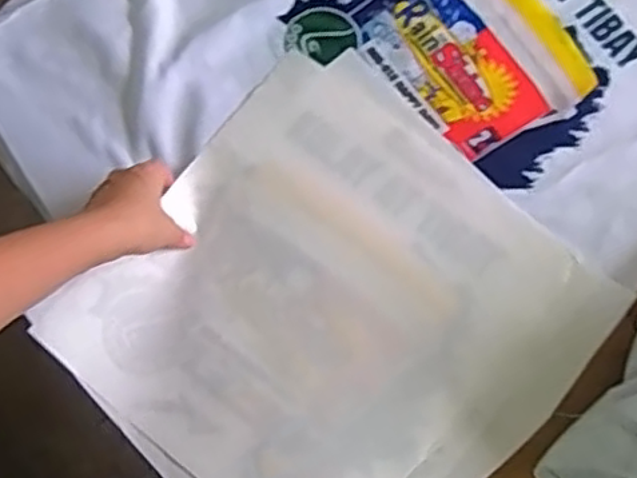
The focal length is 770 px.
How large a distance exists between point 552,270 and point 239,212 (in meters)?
0.271

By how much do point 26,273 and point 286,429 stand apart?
24.4cm

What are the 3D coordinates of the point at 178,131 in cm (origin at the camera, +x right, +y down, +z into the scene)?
(-12.5, -9.4, 70.3)

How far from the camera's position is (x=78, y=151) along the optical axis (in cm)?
69.7

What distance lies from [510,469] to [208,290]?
290mm

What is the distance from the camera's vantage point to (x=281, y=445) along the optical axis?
1.991 ft

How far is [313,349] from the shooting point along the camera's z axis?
25.16 inches

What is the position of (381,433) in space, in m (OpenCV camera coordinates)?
(0.051, 0.158, 0.612)

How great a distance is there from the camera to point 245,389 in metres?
0.628

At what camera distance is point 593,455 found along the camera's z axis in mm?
608

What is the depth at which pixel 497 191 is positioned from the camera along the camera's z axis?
69.1 cm

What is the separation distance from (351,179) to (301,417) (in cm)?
21.4

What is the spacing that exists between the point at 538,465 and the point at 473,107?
0.322 metres

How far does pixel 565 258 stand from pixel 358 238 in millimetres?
176

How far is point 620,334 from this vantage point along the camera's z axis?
0.641 metres

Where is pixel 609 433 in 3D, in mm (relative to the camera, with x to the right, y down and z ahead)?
(233, 157, 610)

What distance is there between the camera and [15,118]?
2.310 feet

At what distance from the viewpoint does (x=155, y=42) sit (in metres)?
0.720
